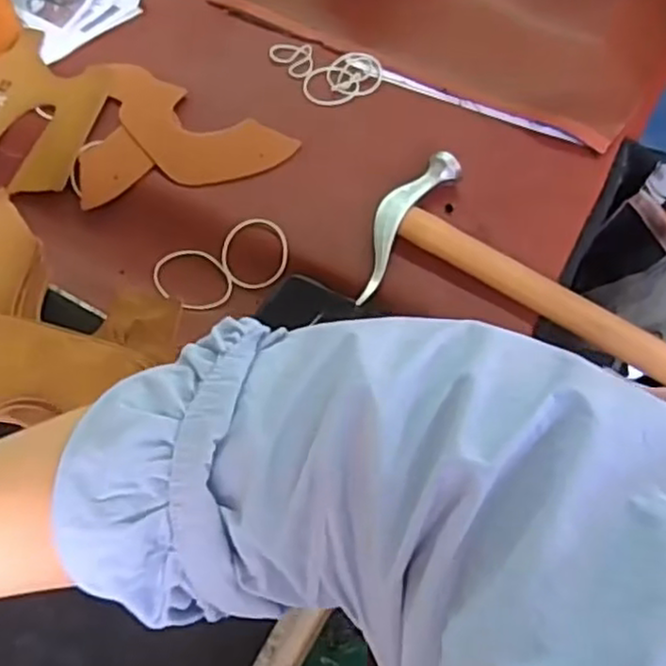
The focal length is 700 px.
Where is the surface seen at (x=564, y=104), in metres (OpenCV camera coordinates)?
(0.189, -0.187, 0.559)

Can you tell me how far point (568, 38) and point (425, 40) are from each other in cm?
12.0

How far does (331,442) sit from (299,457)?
0.01 m

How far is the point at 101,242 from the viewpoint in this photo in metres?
0.53

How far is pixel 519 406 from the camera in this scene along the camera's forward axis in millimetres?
199

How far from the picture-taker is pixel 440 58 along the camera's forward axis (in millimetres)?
593

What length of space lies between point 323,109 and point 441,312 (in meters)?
0.20

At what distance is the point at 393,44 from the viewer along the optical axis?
0.60 meters

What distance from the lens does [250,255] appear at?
1.665ft

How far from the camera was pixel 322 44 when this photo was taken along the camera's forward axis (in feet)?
1.96

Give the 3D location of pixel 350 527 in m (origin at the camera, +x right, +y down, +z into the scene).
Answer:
(0.005, 0.056, 0.208)

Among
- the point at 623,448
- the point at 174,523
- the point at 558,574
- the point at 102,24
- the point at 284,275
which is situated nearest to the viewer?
the point at 558,574

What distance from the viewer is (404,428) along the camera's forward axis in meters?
0.20

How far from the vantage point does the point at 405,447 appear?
0.20 metres

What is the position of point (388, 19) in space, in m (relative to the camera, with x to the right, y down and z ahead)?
(0.049, -0.277, 0.602)

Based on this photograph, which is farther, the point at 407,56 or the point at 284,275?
the point at 407,56

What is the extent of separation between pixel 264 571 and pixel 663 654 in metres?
0.11

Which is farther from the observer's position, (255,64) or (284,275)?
(255,64)

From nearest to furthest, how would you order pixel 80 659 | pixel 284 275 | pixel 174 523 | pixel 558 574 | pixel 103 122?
1. pixel 558 574
2. pixel 174 523
3. pixel 80 659
4. pixel 284 275
5. pixel 103 122

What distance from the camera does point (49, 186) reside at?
53.6 cm

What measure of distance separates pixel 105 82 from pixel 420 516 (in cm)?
50.5

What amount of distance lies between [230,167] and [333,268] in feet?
0.40

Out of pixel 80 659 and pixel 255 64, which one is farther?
pixel 255 64
